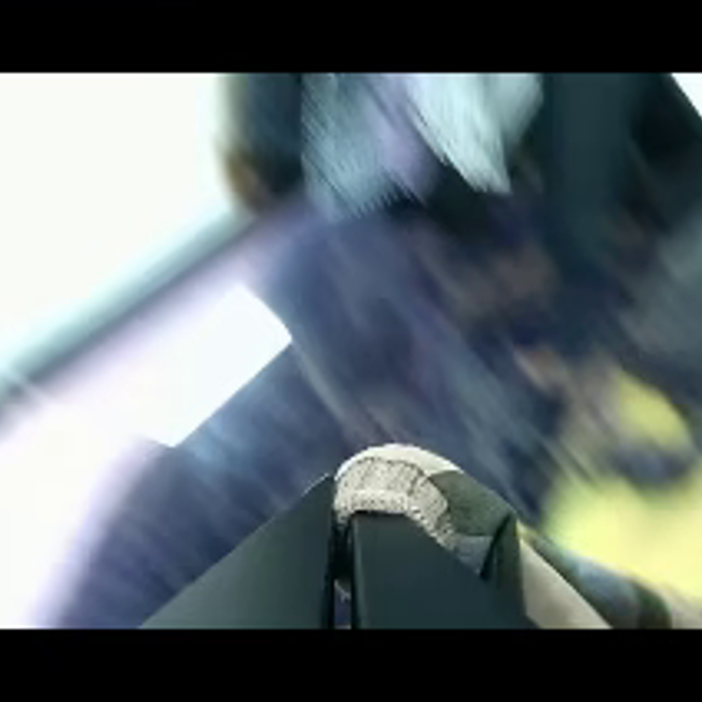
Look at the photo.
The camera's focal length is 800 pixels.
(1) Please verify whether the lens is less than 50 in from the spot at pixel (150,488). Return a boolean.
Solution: true
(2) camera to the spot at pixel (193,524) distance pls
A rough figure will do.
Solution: 59 cm
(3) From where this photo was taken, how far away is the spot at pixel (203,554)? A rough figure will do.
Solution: 56 cm
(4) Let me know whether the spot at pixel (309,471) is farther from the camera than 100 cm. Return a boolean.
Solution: false
